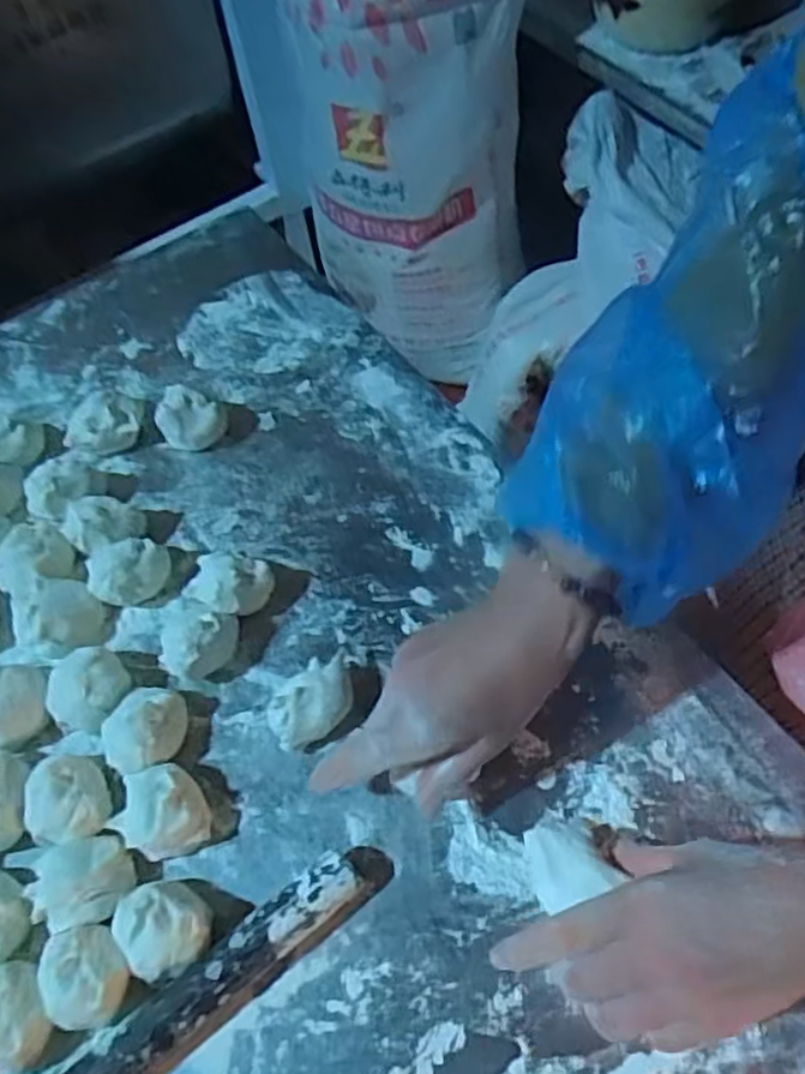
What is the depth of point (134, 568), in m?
0.495
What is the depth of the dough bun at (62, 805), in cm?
45.3
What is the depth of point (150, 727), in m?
0.450
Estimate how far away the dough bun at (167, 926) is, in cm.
42.4
